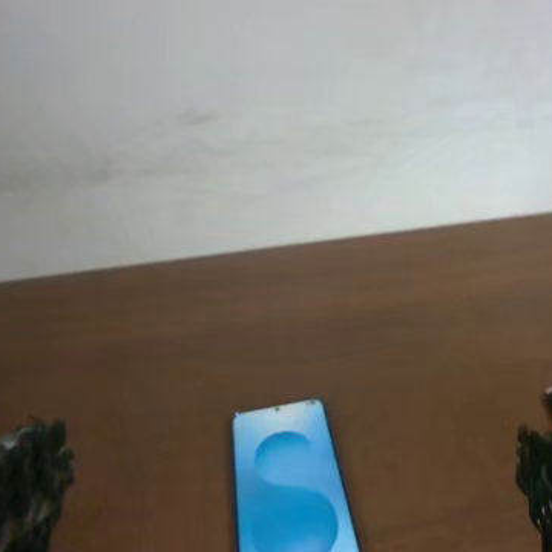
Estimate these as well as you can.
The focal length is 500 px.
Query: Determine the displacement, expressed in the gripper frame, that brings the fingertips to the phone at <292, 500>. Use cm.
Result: 0.8 to the left, 21.0 down, 16.3 forward
